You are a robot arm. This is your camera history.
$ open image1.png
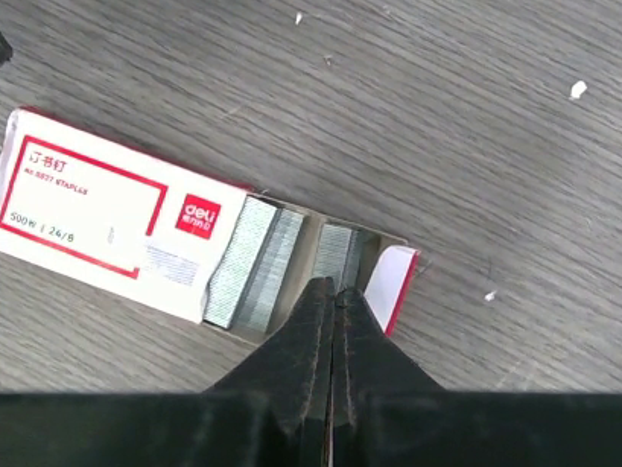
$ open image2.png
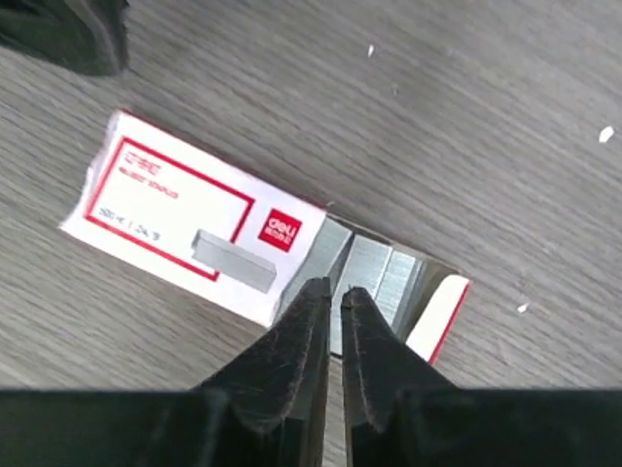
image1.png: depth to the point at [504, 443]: 3.3 cm
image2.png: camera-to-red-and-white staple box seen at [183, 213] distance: 17.4 cm
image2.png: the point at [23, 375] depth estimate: 18.7 cm
